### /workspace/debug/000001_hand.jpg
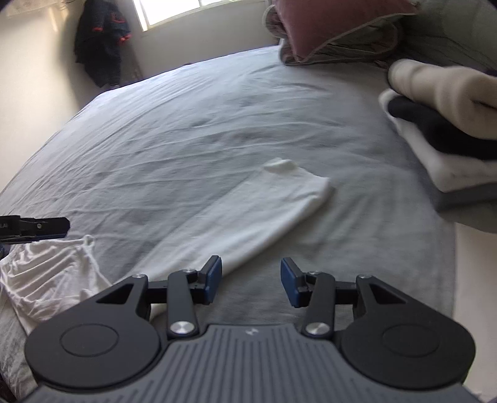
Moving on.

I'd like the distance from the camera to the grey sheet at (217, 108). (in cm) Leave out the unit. 50.3
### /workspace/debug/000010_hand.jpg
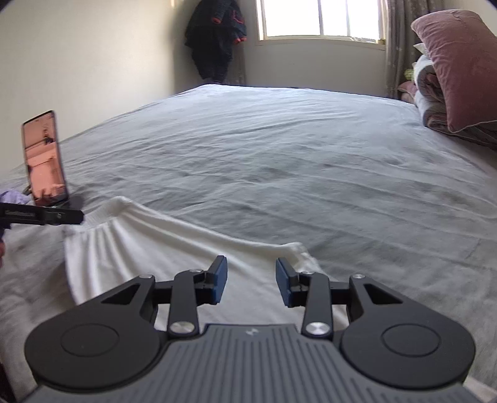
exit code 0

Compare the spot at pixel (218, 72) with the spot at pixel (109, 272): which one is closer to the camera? spot at pixel (109, 272)
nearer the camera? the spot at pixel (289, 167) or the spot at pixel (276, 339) spot at pixel (276, 339)
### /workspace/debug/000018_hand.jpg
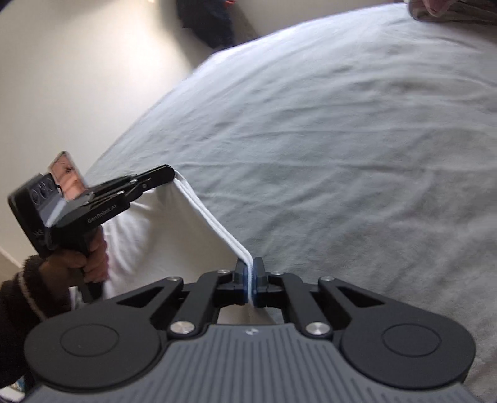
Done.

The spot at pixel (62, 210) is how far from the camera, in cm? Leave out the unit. 20.3
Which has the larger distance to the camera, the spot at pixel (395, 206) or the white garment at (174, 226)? white garment at (174, 226)
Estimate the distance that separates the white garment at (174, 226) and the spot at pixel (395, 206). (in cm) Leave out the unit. 21.1
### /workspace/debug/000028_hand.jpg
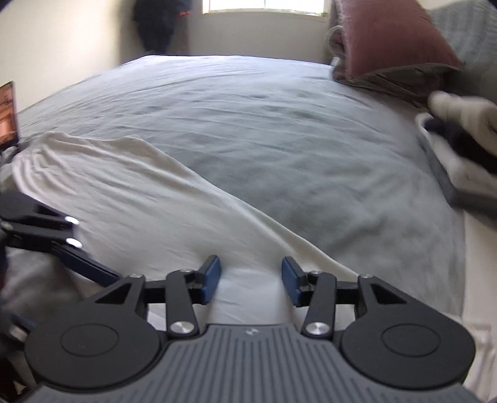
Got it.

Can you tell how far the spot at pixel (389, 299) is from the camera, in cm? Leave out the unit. 7.1
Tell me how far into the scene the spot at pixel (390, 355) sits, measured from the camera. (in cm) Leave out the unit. 4.2
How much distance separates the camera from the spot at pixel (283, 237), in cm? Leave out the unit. 18.4
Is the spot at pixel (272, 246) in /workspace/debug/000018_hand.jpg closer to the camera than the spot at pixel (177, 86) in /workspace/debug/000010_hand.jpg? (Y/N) Y
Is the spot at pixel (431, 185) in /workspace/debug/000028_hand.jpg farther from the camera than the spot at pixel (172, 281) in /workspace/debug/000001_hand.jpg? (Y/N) Y
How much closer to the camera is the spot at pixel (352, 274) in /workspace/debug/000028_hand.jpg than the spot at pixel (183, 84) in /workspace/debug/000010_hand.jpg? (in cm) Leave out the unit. 196.4
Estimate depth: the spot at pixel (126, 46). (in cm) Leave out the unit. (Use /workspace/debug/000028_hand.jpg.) 173.1
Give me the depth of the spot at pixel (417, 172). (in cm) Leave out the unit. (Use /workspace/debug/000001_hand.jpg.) 23.7
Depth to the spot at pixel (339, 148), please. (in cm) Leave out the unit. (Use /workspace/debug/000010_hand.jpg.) 44.9
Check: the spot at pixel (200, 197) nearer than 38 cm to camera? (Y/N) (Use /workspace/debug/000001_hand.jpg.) Y
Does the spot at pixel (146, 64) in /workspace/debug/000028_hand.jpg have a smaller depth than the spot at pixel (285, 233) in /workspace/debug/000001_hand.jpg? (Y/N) N
